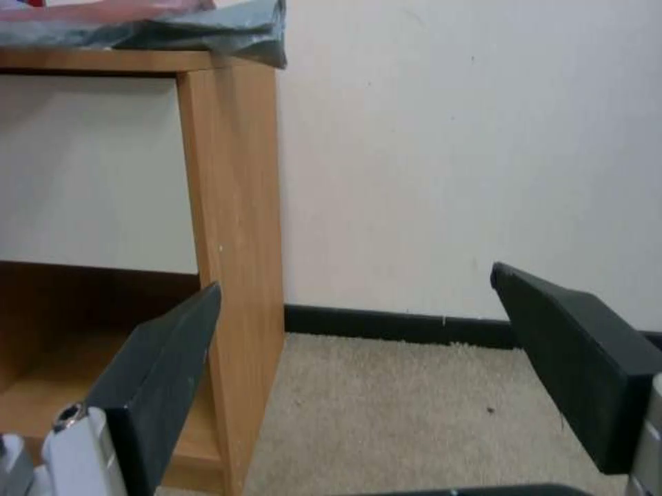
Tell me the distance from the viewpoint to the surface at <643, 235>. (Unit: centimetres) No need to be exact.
The camera is 70 cm from the surface at <643, 235>.
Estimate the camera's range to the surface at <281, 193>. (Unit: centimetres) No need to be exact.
The depth is 70 cm.
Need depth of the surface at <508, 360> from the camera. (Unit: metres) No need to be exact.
Roughly 0.75 m.
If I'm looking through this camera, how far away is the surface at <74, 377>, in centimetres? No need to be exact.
Close to 55 cm.
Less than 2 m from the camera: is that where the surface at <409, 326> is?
Yep
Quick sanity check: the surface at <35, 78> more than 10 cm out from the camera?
Yep
